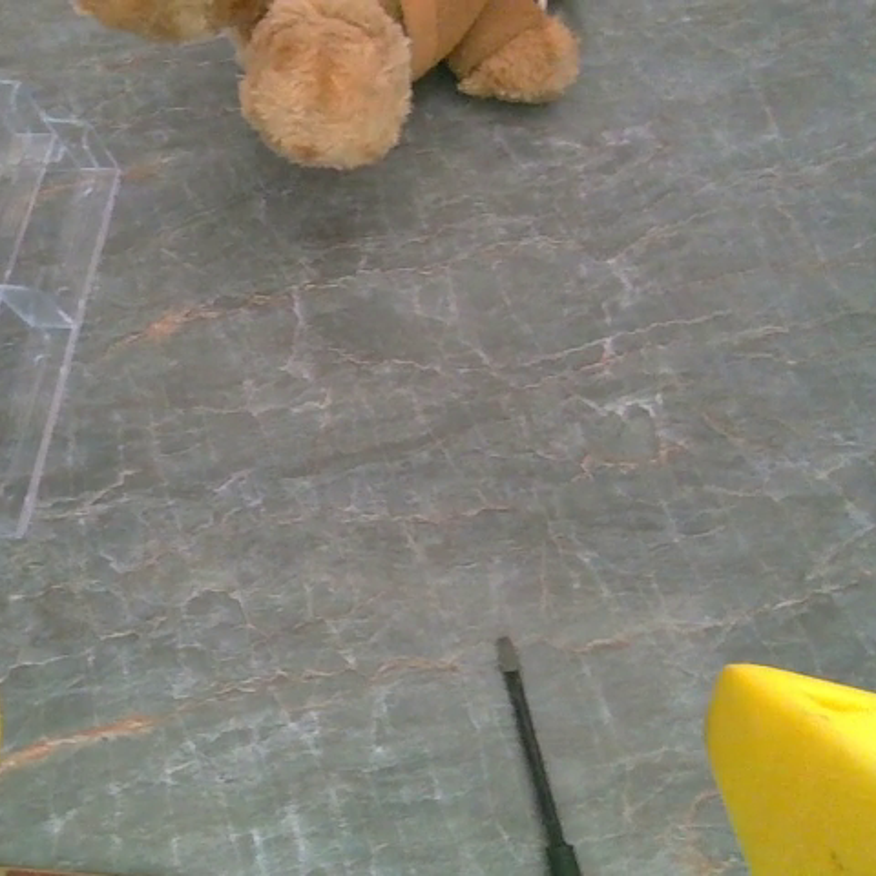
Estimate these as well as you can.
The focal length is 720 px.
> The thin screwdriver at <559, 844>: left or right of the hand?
It's right for the thin screwdriver at <559, 844>.
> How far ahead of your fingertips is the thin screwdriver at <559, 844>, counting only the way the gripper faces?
75 millimeters from the fingertips.
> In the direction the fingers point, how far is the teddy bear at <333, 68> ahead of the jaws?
About 207 millimeters along the axis.
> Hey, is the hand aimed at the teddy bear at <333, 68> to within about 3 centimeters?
no
